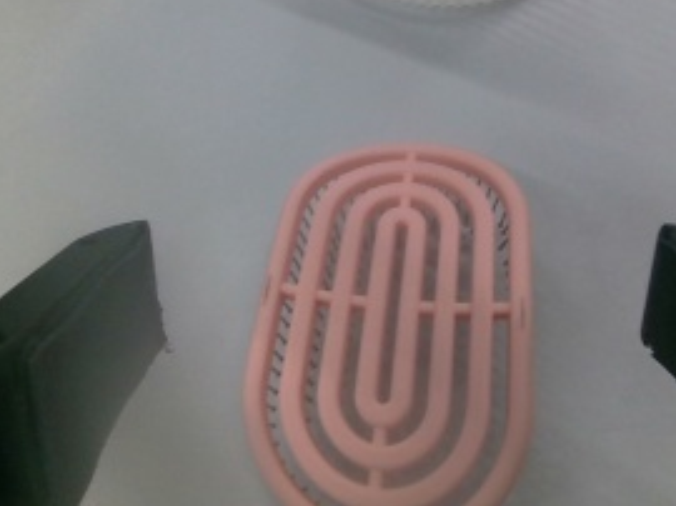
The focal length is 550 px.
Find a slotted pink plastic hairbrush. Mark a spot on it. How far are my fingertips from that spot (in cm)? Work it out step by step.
Where the fingertips would meet: at (392, 238), depth ≈ 11.2 cm
Slotted pink plastic hairbrush: at (389, 384), depth ≈ 14.2 cm
Forward = object depth − fingertip depth = 14.2 − 11.2 = 3.0 cm
Right of the fingertips ≈ 0.1 cm
Down from the fingertips ≈ 4.0 cm
Distance = √(forward² + right² + down²) = √(3.0² + 0.1² + 4.0²) = 5.0 cm
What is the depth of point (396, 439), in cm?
13.7
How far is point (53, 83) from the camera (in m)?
0.261
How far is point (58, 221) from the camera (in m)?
0.220
